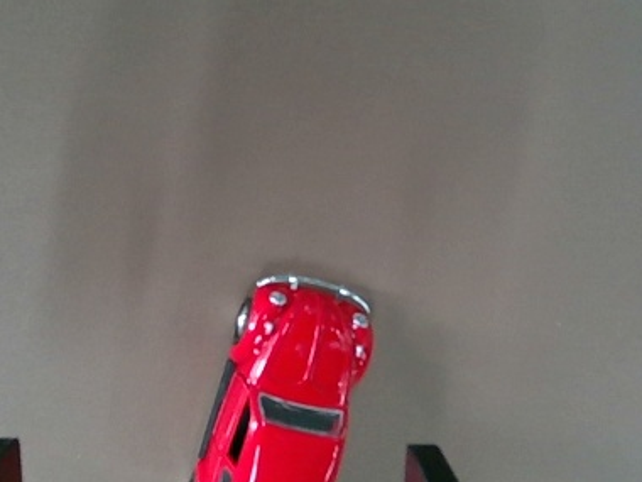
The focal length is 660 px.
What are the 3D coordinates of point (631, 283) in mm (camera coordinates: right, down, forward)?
(115, 16, 256)

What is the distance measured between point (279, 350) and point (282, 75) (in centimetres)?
9.1

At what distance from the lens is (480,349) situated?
248 millimetres

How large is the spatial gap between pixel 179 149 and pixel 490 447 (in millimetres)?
159

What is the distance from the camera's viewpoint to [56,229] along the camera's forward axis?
20.5 cm

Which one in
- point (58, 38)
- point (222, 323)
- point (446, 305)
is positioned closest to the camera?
point (58, 38)

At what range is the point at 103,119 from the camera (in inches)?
8.04

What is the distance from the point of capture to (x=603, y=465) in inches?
10.42

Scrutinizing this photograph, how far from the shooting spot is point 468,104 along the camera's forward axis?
23.5 centimetres

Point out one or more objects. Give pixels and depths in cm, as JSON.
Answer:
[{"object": "red beetle toy", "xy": [277, 428], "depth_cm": 19.9}]

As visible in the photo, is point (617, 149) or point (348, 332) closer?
point (348, 332)

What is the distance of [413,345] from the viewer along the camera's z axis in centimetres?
24.0

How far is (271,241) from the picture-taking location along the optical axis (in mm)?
225

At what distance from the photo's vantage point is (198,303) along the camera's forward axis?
0.724 feet

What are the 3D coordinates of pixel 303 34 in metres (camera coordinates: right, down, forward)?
(-0.006, -0.069, 0.216)

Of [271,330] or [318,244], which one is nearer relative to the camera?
[271,330]

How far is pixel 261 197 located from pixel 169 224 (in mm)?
32

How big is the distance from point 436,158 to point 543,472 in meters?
0.128
